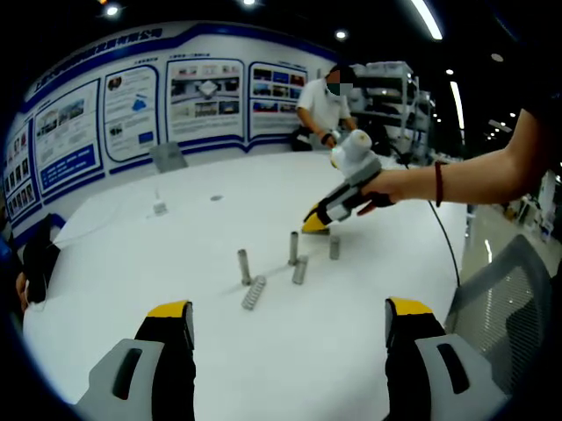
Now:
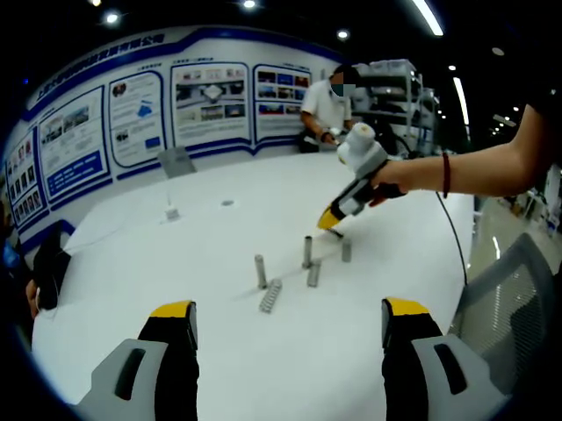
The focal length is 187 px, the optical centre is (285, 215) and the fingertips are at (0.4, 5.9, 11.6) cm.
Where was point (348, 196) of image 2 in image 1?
[337, 202]
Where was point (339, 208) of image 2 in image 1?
[326, 213]
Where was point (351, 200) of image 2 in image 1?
[340, 206]
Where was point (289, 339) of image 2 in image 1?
[272, 338]
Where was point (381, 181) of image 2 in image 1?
[372, 190]
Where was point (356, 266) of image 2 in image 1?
[345, 264]
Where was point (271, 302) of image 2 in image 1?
[254, 299]
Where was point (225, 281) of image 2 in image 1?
[209, 276]
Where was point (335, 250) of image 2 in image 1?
[322, 247]
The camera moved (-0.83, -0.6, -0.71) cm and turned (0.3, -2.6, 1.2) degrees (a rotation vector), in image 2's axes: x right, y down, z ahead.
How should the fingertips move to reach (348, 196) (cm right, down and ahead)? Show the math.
Match in image 1: (337, 202)
Lens distortion: small
Without the rotation = (337, 202) rotated by (-0.3, 2.6, -1.2) degrees = (346, 202)
Disparity in y = 202 - 196 = 6 px, too small to triangulate
Depth by eye ~ 29.5 cm
Right of the camera ~ 10.4 cm
Down from the camera ~ -3.0 cm
From the fingertips = (right, down, depth) - fingertips = (10.4, -3.0, 29.5) - (0.4, 5.9, 11.6) = (10.0, -8.9, 17.9) cm
Between the fingers? no
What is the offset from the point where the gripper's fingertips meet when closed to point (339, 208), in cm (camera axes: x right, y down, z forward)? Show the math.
Match in image 1: (326, 213)
Lens distortion: small
Without the rotation = (326, 213) rotated by (-0.3, 2.6, -1.2) degrees = (335, 213)
Disparity in y = 213 - 208 = 5 px, too small to triangulate
Depth by eye ~ 31.5 cm
Right of the camera ~ 9.4 cm
Down from the camera ~ -1.2 cm
From the fingertips = (right, down, depth) - fingertips = (9.4, -1.2, 31.5) - (0.4, 5.9, 11.6) = (9.0, -7.1, 19.9) cm
Between the fingers? no
